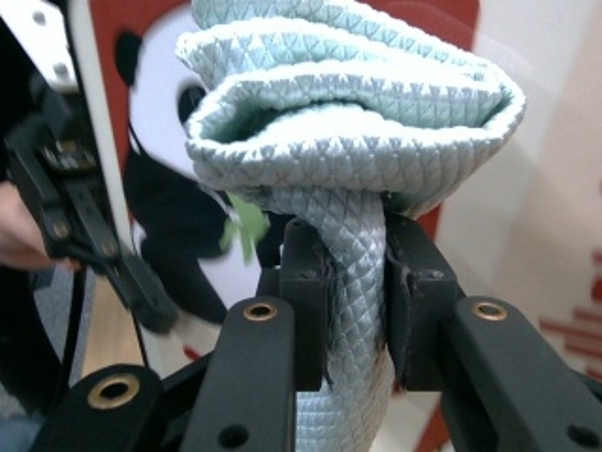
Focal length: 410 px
How far into the scene is the surface at (439, 338), counting from the camera, in millimetres?
=> 71 mm.
Please estimate how far the bunched pale green quilted cloth seen at (352, 123) lies from the surface at (390, 311). I need it in millimetres.
=> 37 mm.
For this image, is the bunched pale green quilted cloth seen at (352, 123) less than 37 mm away from the camera? Yes or no?
=> No.
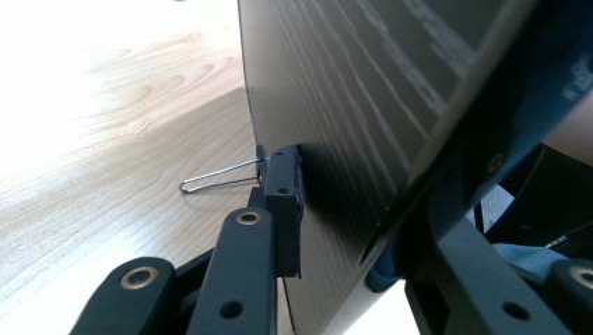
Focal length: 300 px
How far into the scene is the surface at (251, 123), counting from the camera, in millimetres?
=> 334 mm.
Please estimate how far the surface at (319, 215) lies from the dark back panel seen at (364, 105). I need it in millimetres.
=> 49 mm.
For this image, is the dark back panel seen at (364, 105) less than 40 mm away from the camera? Yes or no?
=> No.
